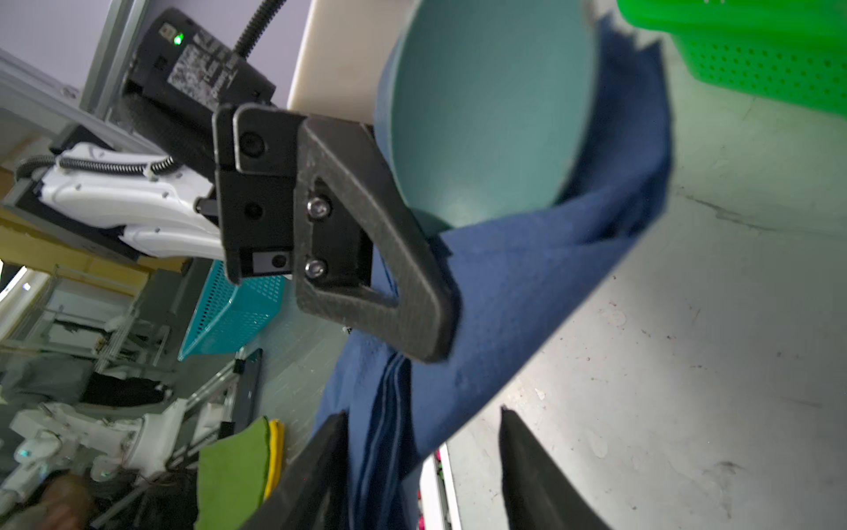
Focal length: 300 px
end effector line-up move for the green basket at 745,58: 214mm right, then 109mm up
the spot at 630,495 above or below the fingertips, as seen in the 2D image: below
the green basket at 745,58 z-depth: 191mm
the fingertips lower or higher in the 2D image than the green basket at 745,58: lower
